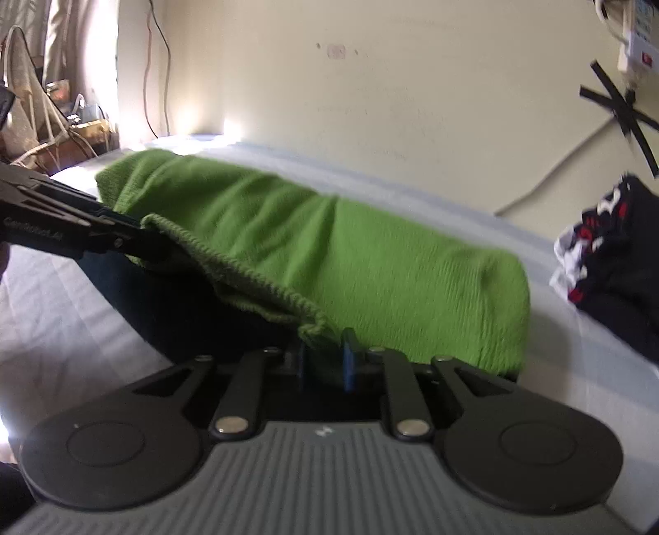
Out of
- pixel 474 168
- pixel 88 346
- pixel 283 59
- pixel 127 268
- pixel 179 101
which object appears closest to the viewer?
pixel 88 346

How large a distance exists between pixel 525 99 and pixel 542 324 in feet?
1.151

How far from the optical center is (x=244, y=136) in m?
0.662

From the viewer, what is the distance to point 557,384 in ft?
0.555

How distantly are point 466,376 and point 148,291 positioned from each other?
229mm

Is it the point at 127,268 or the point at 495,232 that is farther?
the point at 495,232

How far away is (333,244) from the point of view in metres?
0.206

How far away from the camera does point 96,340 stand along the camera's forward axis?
0.174 meters

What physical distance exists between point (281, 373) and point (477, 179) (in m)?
0.488

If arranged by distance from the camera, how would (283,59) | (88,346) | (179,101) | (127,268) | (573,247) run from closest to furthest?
(88,346), (127,268), (573,247), (283,59), (179,101)

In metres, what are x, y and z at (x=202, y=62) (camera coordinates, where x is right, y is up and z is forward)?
(-0.309, 0.509, 0.607)

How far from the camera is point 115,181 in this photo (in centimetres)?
23.4

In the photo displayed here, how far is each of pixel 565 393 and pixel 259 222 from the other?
0.892 feet

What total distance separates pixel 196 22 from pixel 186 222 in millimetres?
706

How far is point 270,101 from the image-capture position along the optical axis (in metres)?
0.582

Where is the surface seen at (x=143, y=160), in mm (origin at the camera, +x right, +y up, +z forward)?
(-175, 99, 246)

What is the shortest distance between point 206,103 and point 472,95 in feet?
2.056

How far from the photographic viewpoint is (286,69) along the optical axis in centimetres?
52.8

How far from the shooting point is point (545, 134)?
13.87 inches

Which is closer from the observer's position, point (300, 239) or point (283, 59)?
point (300, 239)

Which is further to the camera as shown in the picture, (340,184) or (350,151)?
(350,151)

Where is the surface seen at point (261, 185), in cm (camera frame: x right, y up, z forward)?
(-5.3, 6.4, 24.5)

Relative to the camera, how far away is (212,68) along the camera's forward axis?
605 mm
